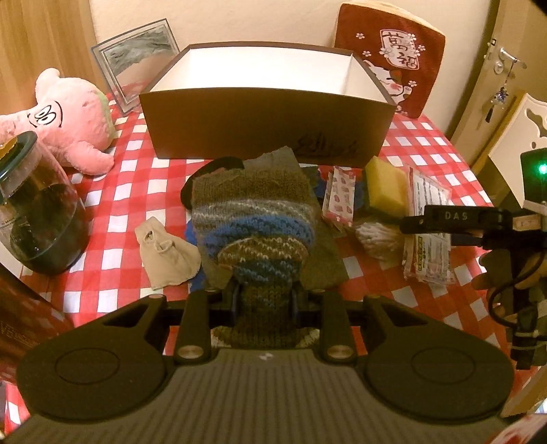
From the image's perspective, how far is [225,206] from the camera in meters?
0.144

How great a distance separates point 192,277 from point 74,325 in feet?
0.533

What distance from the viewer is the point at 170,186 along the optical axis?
1.124 feet

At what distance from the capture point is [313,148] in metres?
0.352

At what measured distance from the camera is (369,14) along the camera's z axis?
35.4 cm

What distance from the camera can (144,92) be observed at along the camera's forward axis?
0.283m

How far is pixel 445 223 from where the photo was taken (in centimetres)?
18.9

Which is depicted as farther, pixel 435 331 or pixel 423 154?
pixel 423 154

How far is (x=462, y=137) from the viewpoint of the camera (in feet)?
2.633

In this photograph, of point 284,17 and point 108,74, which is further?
point 284,17

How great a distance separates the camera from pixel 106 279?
0.833 ft

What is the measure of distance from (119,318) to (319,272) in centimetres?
19.7

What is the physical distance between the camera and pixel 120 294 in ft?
0.804

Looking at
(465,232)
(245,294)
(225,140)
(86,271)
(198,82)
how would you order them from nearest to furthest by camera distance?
(245,294), (465,232), (86,271), (225,140), (198,82)

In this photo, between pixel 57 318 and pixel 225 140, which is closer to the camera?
pixel 57 318

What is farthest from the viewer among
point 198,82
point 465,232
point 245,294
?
point 198,82

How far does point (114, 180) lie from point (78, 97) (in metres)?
0.151

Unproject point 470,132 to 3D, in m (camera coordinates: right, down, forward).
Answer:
(0.861, -0.361, 0.772)

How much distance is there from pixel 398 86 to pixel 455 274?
0.406 metres

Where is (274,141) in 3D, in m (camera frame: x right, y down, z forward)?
(0.011, -0.108, 0.347)

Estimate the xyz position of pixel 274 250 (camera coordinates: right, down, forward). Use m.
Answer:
(0.004, 0.016, 0.130)

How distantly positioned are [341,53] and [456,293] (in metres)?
0.481

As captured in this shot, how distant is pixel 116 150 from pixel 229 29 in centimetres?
43.2
